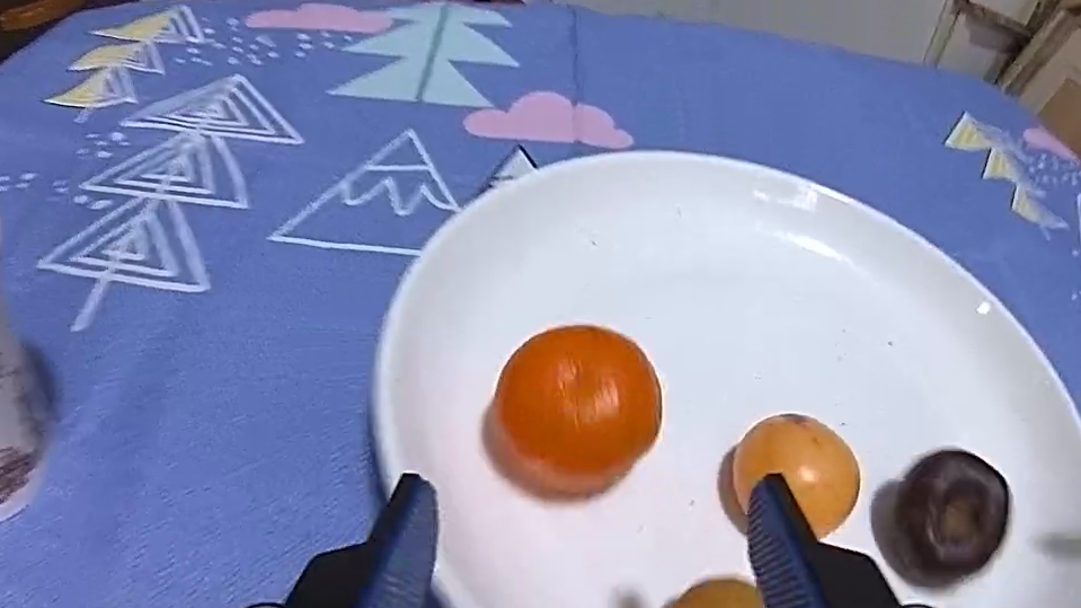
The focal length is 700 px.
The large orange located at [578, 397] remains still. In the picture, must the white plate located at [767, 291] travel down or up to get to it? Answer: down
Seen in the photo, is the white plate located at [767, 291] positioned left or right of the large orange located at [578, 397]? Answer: right
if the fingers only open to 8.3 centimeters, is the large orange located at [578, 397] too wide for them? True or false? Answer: false
